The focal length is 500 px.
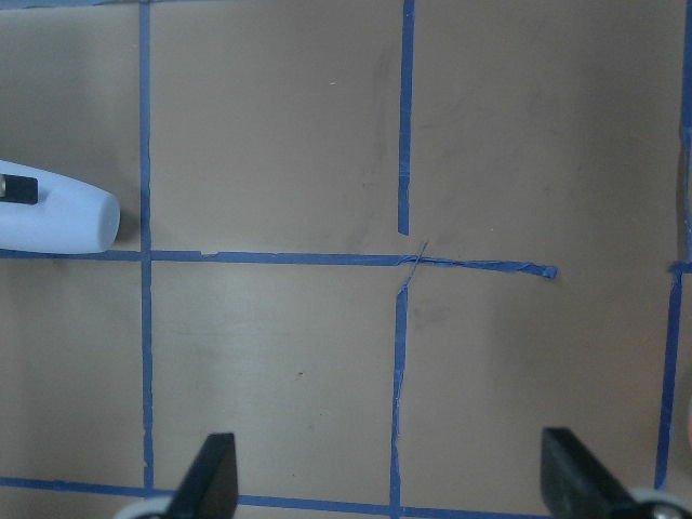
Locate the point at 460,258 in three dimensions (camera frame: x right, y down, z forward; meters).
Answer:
(0.101, -0.002, 0.450)

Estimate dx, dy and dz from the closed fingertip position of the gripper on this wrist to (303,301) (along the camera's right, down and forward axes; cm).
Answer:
(-5.3, -2.1, 30.7)

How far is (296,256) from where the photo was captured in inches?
18.31

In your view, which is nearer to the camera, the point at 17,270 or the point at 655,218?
the point at 655,218

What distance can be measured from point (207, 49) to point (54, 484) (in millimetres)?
458

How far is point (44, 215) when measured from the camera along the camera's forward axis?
414mm

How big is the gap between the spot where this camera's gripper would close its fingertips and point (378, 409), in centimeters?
31.9

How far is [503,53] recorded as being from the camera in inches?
17.02

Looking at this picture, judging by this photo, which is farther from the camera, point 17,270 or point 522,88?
point 17,270

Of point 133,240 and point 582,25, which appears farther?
point 133,240

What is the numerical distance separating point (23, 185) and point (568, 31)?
46.1cm

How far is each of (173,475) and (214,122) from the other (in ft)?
1.129

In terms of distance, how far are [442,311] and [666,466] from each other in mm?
242

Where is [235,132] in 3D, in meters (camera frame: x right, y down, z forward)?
(-0.103, -0.118, 0.461)

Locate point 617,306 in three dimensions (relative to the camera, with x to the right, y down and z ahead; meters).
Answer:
(0.237, 0.040, 0.439)

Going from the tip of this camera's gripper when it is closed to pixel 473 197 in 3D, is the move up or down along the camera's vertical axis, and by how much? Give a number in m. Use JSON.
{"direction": "up", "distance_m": 0.114}

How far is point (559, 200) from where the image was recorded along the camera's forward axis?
1.435 feet

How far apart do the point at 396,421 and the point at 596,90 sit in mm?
341

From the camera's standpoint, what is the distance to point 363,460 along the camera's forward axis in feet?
1.554

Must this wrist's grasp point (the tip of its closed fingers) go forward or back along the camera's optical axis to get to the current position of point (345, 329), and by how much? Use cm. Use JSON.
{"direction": "forward", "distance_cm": 30.5}

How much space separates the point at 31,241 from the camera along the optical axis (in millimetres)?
426

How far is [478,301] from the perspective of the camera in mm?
451

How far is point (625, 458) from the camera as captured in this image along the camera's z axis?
449mm

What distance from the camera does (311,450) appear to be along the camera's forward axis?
0.478 m

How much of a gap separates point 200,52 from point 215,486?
428 mm
